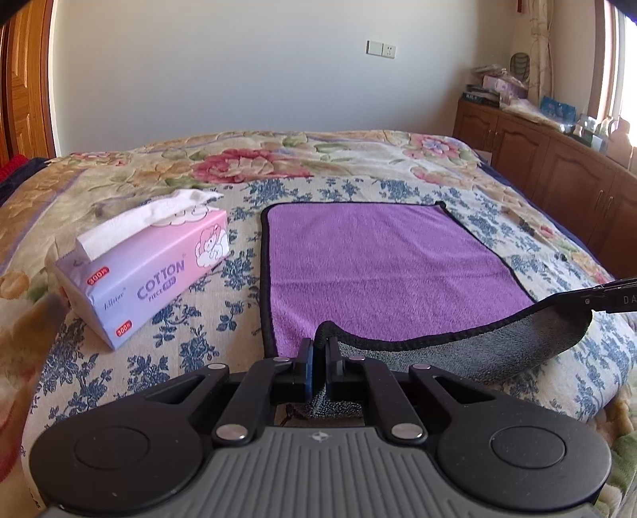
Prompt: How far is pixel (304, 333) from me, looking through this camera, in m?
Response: 0.211 m

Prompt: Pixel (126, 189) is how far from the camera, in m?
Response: 0.491 m

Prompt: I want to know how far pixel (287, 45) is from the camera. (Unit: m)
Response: 1.157 m

